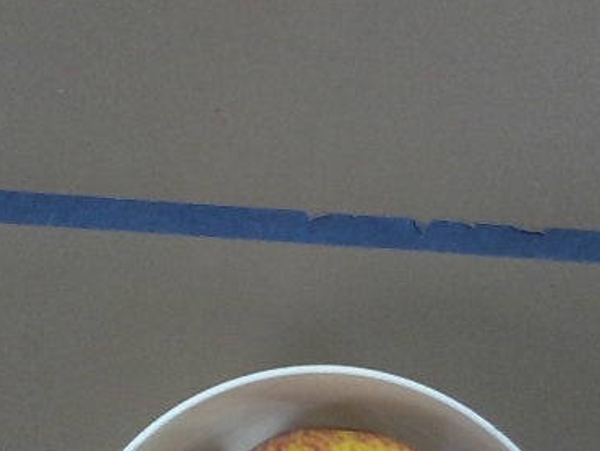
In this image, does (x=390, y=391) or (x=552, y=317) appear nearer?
(x=390, y=391)

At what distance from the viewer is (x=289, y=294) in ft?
0.71

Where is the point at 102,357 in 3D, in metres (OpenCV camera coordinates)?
(-0.056, 0.038, 0.210)

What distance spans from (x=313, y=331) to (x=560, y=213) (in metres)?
0.08

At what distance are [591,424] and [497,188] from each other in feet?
0.24

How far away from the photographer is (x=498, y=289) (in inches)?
8.71

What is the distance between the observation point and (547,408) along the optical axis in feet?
0.70

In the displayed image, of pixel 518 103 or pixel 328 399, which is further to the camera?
pixel 518 103

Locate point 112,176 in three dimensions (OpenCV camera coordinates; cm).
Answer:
(-5.5, -1.5, 22.2)

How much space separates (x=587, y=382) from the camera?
8.56 inches

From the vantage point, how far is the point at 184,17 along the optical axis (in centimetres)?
23.4

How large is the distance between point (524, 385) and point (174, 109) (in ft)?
0.43

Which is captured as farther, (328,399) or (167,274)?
(167,274)

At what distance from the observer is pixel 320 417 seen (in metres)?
0.20

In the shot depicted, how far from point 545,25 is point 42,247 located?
16.6cm

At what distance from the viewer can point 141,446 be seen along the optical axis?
0.18m

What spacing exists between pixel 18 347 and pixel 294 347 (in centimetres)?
7.9

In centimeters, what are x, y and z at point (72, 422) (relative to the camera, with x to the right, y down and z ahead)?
(-6.4, 5.5, 20.6)

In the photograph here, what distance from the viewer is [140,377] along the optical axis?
210mm

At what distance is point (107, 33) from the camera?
0.23 m

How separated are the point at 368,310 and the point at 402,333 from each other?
1.2cm
